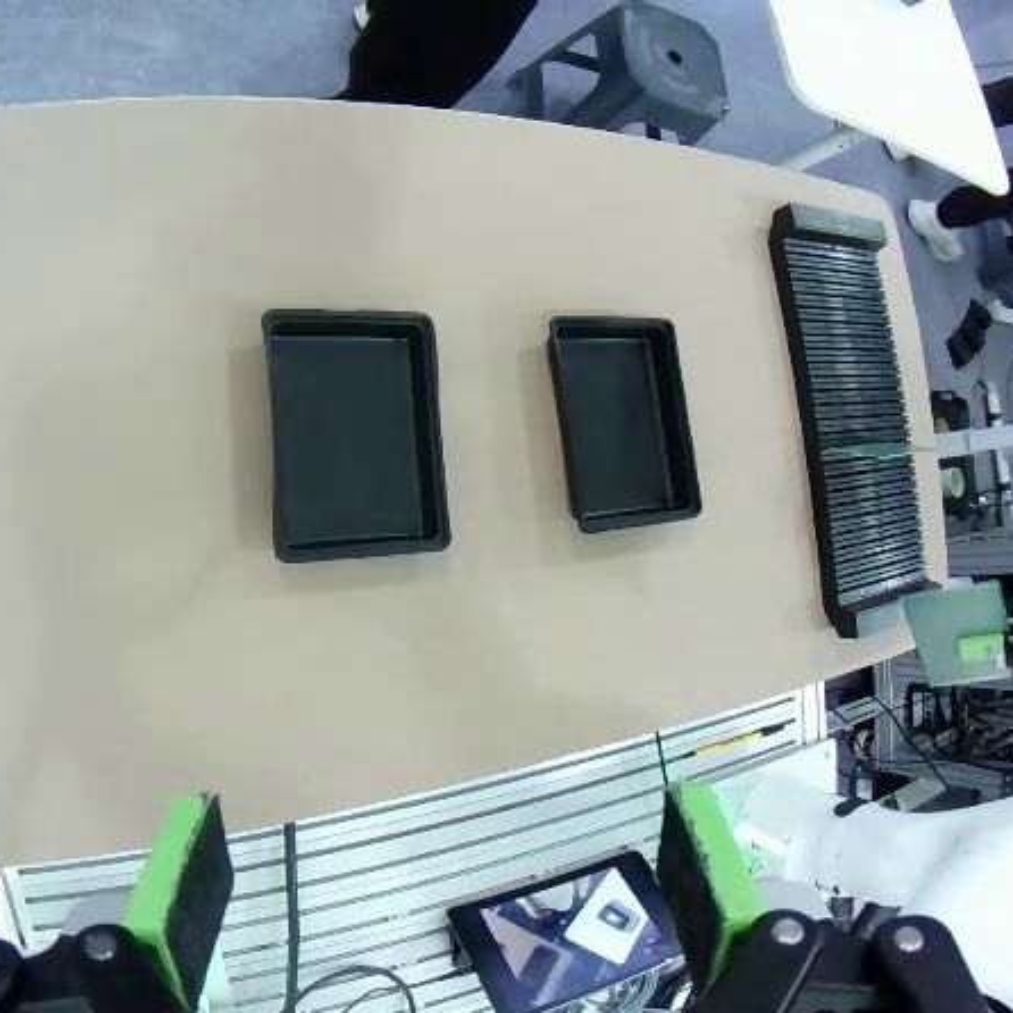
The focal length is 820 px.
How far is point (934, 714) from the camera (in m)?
2.00
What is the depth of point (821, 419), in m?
0.82
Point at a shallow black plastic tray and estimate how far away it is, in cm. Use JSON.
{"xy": [360, 489], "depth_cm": 64.1}
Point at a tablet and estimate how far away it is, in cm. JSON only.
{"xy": [557, 941], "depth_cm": 78.6}
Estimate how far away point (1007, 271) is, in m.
2.37
